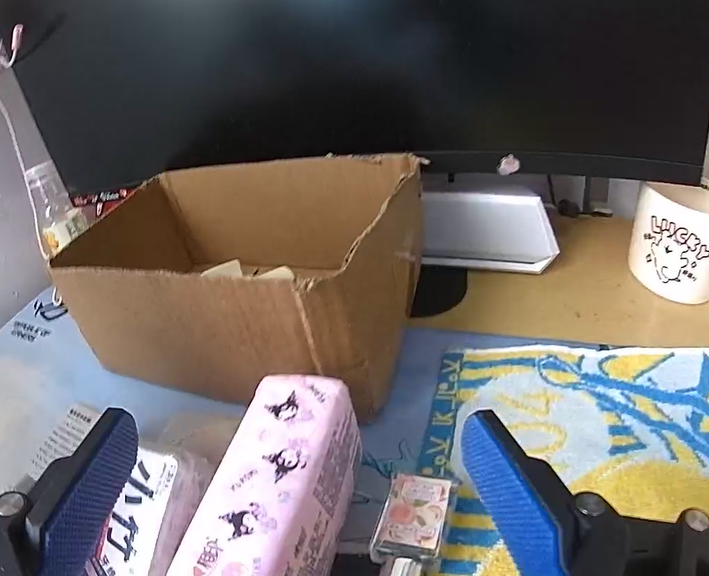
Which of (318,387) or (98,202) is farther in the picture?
(98,202)

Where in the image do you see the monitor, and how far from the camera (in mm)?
(357, 6), 239 mm

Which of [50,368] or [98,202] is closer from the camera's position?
[50,368]

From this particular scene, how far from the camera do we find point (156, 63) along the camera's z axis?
0.286 m

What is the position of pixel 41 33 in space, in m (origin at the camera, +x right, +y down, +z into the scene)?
(-0.280, -0.243, 0.269)

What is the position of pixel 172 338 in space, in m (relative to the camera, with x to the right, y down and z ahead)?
(-0.102, 0.029, 0.228)

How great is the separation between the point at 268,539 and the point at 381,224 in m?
0.150

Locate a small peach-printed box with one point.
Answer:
(417, 516)

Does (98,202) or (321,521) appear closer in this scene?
(321,521)

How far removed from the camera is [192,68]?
0.939 ft

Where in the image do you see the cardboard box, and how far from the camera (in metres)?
(246, 313), 0.193 metres

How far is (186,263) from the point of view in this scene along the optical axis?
1.299 feet

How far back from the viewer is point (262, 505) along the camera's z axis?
135mm

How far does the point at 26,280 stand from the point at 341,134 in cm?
45.9

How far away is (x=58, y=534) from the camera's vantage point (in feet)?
0.180

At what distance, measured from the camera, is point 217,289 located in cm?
18.8

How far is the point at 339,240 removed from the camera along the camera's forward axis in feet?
1.137

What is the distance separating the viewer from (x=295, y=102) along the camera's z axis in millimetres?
295

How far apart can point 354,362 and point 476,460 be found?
0.108 m

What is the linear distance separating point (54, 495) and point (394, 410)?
20.8 centimetres

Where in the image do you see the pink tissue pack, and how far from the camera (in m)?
(267, 516), 0.131 m
